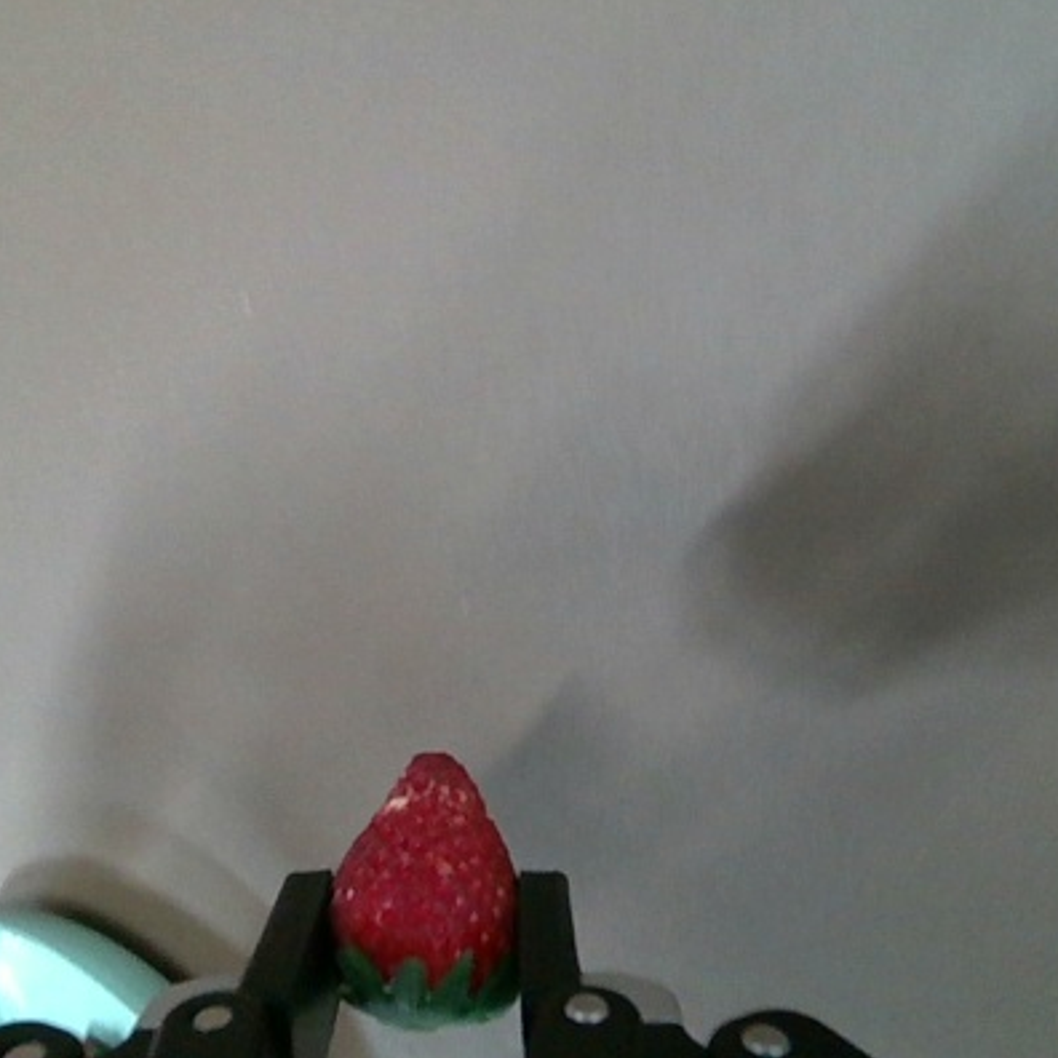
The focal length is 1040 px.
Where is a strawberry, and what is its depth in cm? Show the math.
Location: (426, 883)
Endpoints: (423, 754), (423, 1027)
Apparent span = 1027 - 754 = 273 px
Physical span: about 3.9 cm
Distance = focal length * physical span / apparent span = 1040 * 3.9 / 273 = 14.9 cm
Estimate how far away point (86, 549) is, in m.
0.29
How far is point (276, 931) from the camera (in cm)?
14.0
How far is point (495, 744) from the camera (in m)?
0.24
